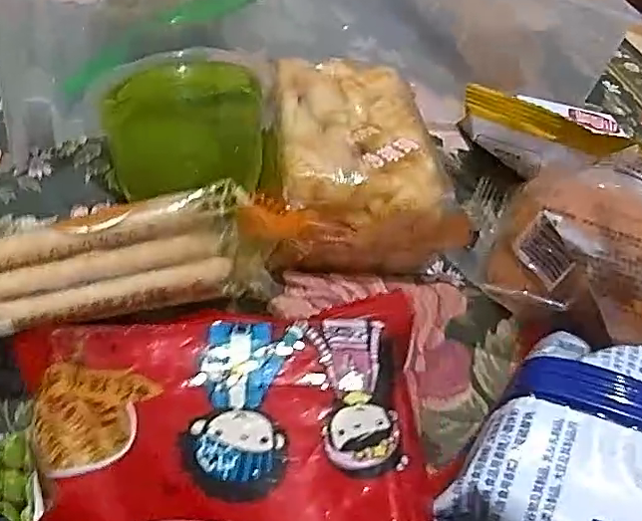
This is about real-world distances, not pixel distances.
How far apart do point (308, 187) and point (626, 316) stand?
3.39 inches

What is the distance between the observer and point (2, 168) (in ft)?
0.608

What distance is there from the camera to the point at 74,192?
185mm

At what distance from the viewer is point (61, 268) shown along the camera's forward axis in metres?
0.125

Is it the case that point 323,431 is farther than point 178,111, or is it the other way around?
point 178,111

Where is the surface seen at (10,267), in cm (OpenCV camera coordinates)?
(-6.9, 0.0, 12.4)

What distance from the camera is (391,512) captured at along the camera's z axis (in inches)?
3.86

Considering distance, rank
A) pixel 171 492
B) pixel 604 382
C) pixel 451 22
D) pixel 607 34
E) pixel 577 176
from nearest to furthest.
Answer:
pixel 171 492 < pixel 604 382 < pixel 577 176 < pixel 451 22 < pixel 607 34

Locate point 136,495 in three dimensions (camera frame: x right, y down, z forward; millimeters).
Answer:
(-30, 39, 93)

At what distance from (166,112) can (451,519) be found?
0.128 metres

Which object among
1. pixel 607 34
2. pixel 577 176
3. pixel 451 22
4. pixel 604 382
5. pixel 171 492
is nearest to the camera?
pixel 171 492

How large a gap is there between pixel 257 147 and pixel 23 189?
0.256ft

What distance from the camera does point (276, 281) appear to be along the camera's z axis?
6.53 inches

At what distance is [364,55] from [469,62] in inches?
1.81

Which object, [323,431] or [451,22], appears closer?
[323,431]

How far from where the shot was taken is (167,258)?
5.14 inches

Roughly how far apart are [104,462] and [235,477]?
23 mm

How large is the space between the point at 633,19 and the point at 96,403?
10.12 inches

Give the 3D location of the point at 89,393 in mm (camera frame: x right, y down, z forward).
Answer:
(-43, 25, 107)

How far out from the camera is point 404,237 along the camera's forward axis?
6.49 inches

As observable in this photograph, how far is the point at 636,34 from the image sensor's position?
1.359 feet

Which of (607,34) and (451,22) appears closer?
(451,22)

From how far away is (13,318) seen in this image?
12.0cm
